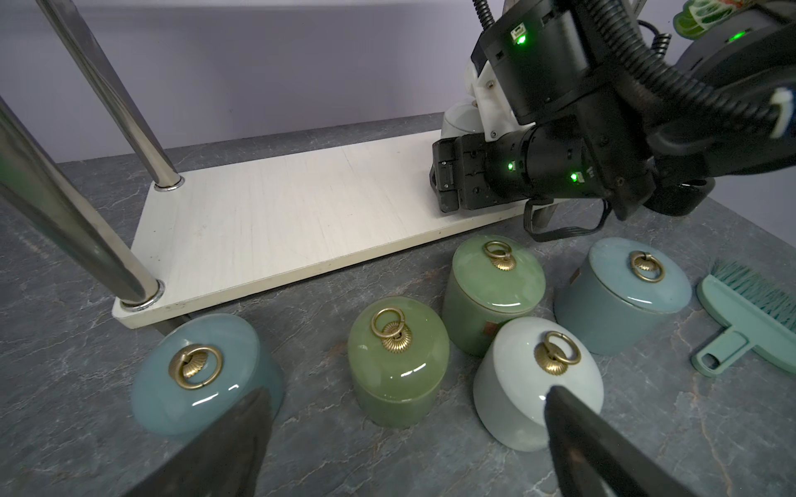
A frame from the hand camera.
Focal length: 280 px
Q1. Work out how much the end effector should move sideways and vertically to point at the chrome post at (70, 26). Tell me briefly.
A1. Move 27.0 centimeters to the left and 13.4 centimeters up.

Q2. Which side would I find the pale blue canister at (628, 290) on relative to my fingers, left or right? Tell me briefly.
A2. Right.

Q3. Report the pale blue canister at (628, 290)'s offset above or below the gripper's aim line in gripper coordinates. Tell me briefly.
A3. You'd move 4.9 centimeters down.

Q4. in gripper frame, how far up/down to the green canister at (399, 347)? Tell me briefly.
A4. Go 5.6 centimeters down.

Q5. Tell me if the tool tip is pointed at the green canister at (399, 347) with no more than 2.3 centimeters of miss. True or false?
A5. false

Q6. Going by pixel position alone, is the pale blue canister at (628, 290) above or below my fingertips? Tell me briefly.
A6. In the shot, the pale blue canister at (628, 290) is above the fingertips.

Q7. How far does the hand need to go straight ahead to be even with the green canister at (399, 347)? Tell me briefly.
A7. About 7.8 centimeters, forward only.

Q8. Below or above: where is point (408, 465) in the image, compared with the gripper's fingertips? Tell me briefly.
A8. Point (408, 465) appears below the gripper's fingertips in the image.

